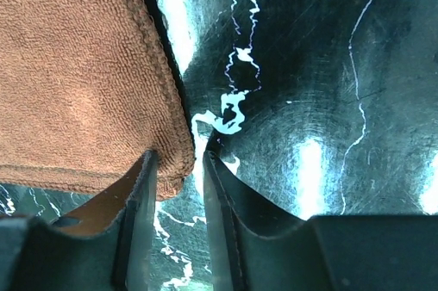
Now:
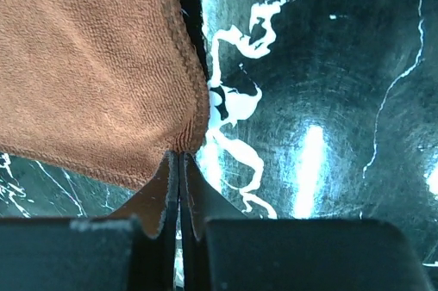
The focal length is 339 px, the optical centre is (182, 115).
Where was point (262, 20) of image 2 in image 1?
[231, 105]
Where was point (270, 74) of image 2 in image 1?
[244, 146]
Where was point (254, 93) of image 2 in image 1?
[233, 161]
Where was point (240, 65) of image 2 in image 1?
[218, 139]
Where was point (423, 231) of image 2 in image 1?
on the gripper
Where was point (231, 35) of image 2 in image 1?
[207, 117]
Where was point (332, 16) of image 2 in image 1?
[288, 101]
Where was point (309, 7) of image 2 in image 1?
[269, 95]
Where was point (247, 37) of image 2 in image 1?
[221, 118]
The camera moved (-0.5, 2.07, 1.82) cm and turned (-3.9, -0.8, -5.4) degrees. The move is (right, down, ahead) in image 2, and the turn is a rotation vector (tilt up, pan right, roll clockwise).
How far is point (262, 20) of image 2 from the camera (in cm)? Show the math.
Match in image 1: (231, 105)
Lens distortion: small
With the camera's turn undone = (231, 105) rotated by (3.9, 0.8, 5.4) degrees = (238, 87)
Shift in y = 87 - 20 = 67 px
Pixels from centre = 87 - 115 = -28 px
Depth = (focal length * move down - pixels from centre * move ahead) / shift = (339 * 2.07 - (-28) * 1.82) / 67 = (701.73 - (-50.96)) / 67 = 752.69 / 67 = 11.2 cm
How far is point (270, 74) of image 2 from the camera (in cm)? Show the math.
Match in image 1: (244, 146)
Lens distortion: small
With the camera's turn undone = (244, 146) rotated by (3.9, 0.8, 5.4) degrees = (247, 129)
Shift in y = 129 - 74 = 55 px
Pixels from centre = 129 - 115 = 14 px
Depth = (focal length * move down - pixels from centre * move ahead) / shift = (339 * 2.07 - 14 * 1.82) / 55 = (701.73 - 25.48) / 55 = 676.25 / 55 = 12.3 cm
